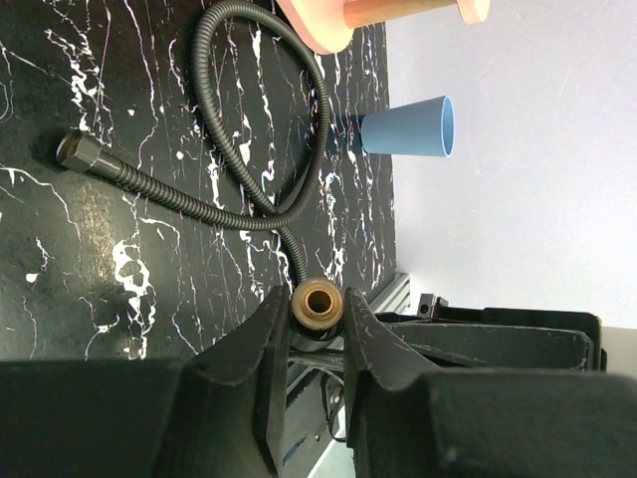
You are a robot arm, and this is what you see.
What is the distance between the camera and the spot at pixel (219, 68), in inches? 13.4 inches
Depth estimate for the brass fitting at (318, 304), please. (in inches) 5.4 inches
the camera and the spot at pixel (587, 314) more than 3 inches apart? yep
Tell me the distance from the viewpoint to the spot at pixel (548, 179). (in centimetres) 68.0 centimetres
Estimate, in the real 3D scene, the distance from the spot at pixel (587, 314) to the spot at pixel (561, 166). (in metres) 0.607 metres
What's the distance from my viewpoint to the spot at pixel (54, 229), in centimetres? 23.0 centimetres
